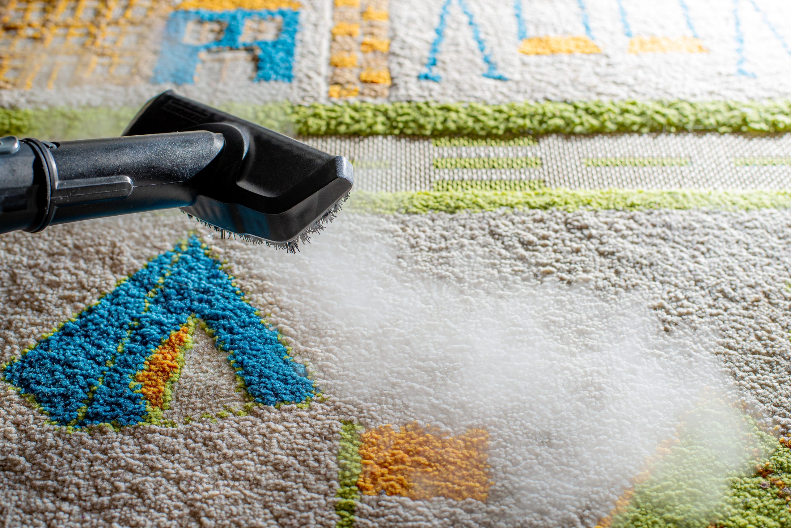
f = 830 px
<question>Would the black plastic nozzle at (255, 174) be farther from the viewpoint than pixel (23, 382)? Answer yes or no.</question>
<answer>no</answer>
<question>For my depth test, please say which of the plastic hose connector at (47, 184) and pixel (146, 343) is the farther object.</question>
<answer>pixel (146, 343)</answer>
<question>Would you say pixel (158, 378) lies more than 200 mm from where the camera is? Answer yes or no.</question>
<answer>yes</answer>
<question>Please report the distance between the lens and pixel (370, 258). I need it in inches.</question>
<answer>24.1 in</answer>
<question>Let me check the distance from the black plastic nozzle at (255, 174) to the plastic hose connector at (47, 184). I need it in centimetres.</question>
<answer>10.0 cm</answer>
